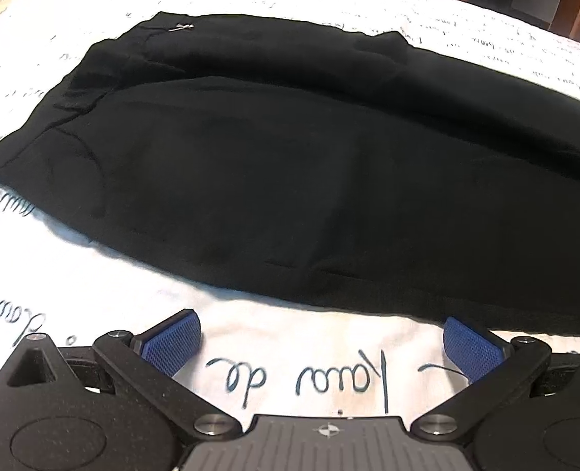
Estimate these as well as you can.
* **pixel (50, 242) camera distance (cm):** 17.6
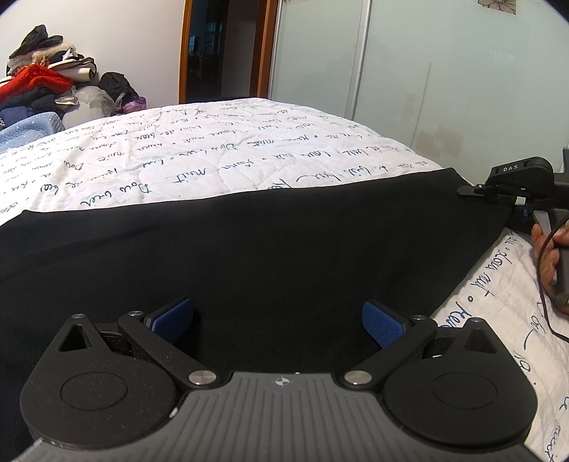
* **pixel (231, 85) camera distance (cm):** 345.4
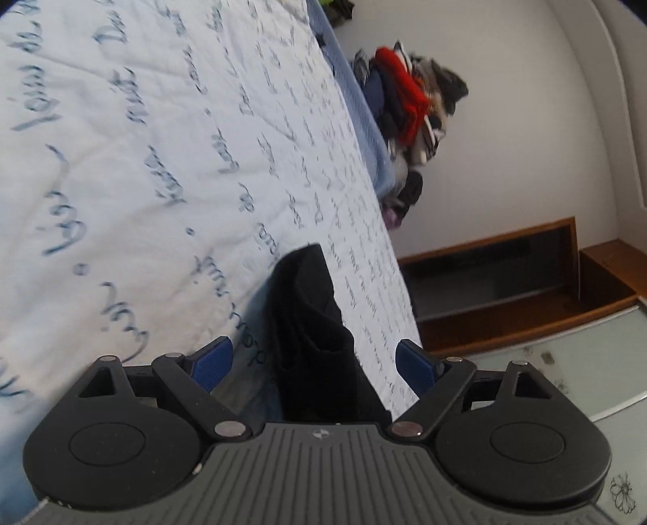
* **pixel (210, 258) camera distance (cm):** 18.5
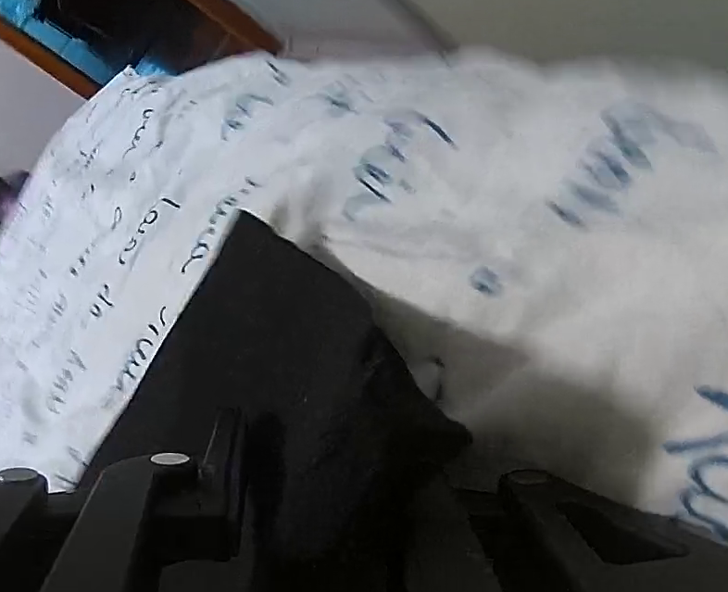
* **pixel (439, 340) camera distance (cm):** 11.7
